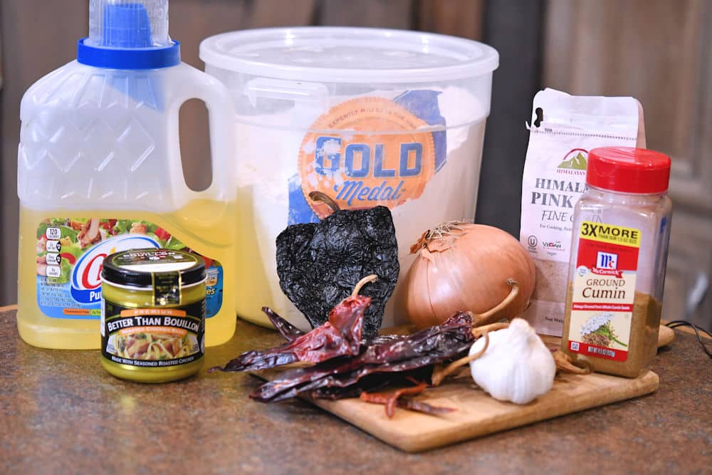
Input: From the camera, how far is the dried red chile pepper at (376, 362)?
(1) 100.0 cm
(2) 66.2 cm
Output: 1
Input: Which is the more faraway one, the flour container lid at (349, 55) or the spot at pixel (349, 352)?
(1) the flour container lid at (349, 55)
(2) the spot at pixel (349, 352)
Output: 1
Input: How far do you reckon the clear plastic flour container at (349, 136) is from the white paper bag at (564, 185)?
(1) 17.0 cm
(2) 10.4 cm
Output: 1
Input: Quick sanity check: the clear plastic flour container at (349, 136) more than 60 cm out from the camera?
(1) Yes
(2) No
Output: 1
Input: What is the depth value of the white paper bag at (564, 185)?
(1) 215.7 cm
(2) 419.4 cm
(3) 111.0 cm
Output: 3
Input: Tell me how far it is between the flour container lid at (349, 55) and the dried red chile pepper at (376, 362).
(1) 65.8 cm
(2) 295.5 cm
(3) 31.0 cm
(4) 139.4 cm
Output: 3
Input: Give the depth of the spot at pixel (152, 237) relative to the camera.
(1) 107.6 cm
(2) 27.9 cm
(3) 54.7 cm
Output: 1
